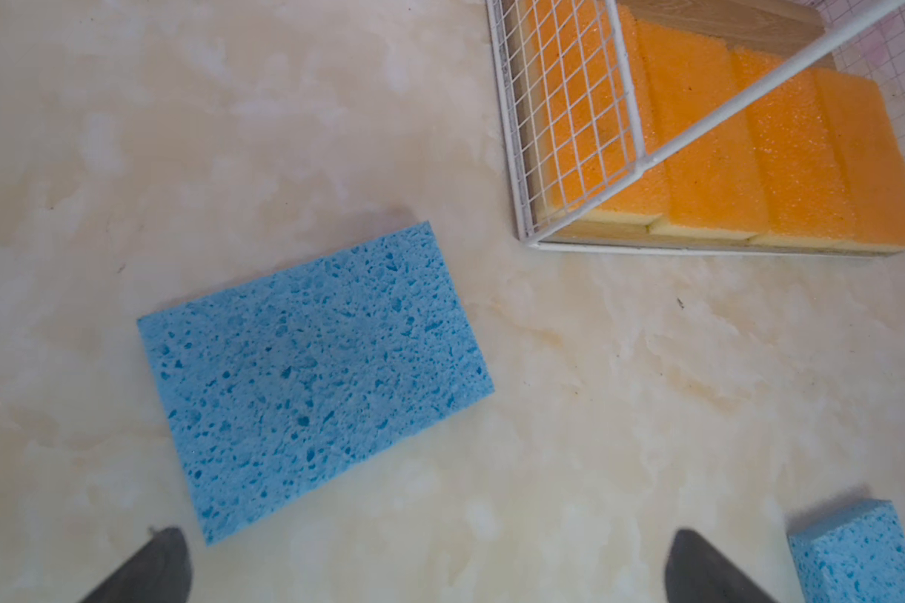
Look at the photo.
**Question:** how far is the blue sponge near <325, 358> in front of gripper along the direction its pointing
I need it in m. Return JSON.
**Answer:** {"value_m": 0.096}

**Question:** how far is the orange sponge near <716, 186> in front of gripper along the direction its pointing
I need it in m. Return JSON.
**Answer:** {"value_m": 0.199}

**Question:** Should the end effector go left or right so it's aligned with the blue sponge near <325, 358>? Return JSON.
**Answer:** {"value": "left"}

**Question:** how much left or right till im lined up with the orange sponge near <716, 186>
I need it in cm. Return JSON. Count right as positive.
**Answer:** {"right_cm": 16.3}

